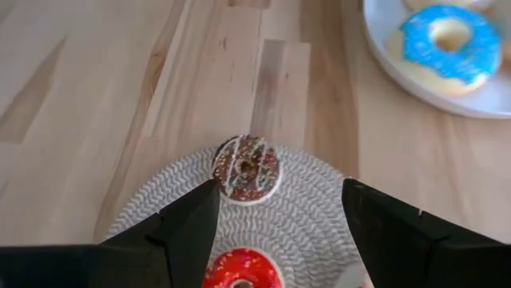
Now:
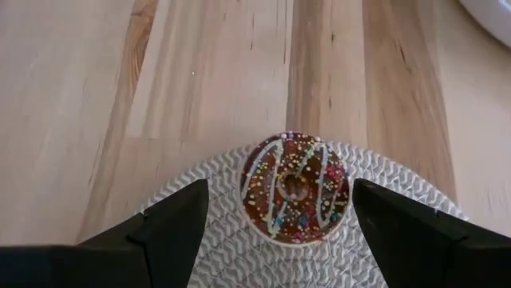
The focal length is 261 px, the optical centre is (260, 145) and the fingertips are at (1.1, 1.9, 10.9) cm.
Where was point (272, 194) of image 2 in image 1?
[230, 170]
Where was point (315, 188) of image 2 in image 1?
[257, 168]
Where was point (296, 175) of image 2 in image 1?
[248, 161]
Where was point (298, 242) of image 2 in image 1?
[243, 199]
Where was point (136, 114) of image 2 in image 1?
[149, 121]
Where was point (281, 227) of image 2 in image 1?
[233, 189]
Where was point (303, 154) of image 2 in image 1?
[251, 147]
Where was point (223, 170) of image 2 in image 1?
[203, 159]
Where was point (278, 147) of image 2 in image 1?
[236, 142]
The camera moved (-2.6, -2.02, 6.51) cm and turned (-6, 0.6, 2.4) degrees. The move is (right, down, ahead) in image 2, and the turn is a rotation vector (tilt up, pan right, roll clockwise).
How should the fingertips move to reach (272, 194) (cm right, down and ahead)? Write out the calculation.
In image 1: (230, 170)
Lens distortion: small
Without the rotation = (230, 170) rotated by (6, -0.6, -2.4) degrees = (228, 144)
Disparity in y = 144 − 194 = -50 px
Pixels from centre = 144 − 145 = -1 px
Depth = (focal length × move down − pixels from centre × move ahead) ÷ disparity = (261 × (-2.02) − (-1) × 6.51) ÷ (-50) = (-527.22 − (-6.51)) ÷ (-50) = -520.71 ÷ (-50) = 10.4 cm
Right of the camera = (x − centre x) × depth ÷ focal length = (272 − 260) × 10.4 ÷ 261 = 0.5 cm
Down from the camera = (y − centre y) × depth ÷ focal length = (194 − 145) × 10.4 ÷ 261 = 2.0 cm
Offset = (right, down, depth) − fingertips = (0.5, 2.0, 10.4) − (1.1, 1.9, 10.9) = (-0.6, 0.1, -0.5) cm
Between the fingers? yes
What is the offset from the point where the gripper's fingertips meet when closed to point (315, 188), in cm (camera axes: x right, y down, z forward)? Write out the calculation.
In image 1: (257, 168)
Lens distortion: small
Without the rotation = (257, 168) rotated by (6, -0.6, -2.4) degrees = (255, 141)
Disparity in x = 255 − 315 = -60 px
Pixels from centre = 255 − 260 = -5 px
Depth = (focal length × move right − pixels from centre × move ahead) ÷ disparity = (261 × (-2.6) − (-5) × 6.51) ÷ (-60) = (-678.6 − (-32.55)) ÷ (-60) = -646.05 ÷ (-60) = 10.8 cm
Right of the camera = (x − centre x) × depth ÷ focal length = (315 − 260) × 10.8 ÷ 261 = 2.3 cm
Down from the camera = (y − centre y) × depth ÷ focal length = (188 − 145) × 10.8 ÷ 261 = 1.8 cm
Offset = (right, down, depth) − fingertips = (2.3, 1.8, 10.8) − (1.1, 1.9, 10.9) = (1.2, -0.1, -0.1) cm
Between the fingers? yes
